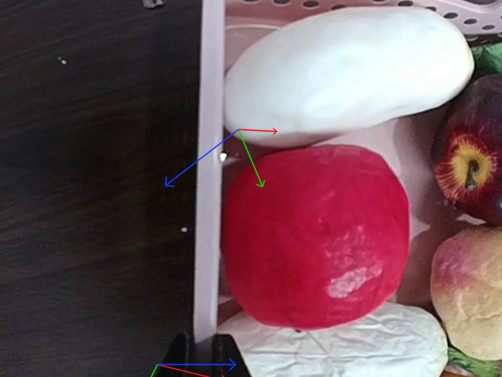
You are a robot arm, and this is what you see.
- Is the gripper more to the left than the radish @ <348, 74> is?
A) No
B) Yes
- B
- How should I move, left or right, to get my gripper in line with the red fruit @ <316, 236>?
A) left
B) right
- B
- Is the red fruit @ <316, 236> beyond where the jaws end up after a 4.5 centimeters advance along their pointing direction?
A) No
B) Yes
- A
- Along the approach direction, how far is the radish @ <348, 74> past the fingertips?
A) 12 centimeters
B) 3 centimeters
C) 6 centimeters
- C
